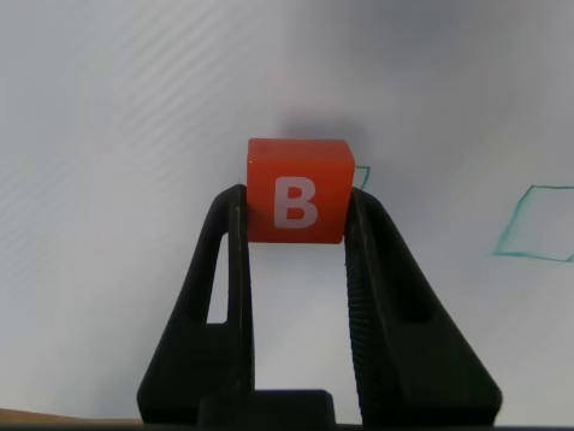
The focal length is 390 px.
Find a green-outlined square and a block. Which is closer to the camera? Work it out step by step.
Green-outlined square: at (501, 252), depth ≈ 18.8 cm
Block: at (300, 169), depth ≈ 11.4 cm
Compare the depths: 11.4 < 18.8
Closer to the camera: block
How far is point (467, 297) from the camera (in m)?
0.206
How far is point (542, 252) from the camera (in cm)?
18.6
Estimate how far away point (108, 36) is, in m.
0.142
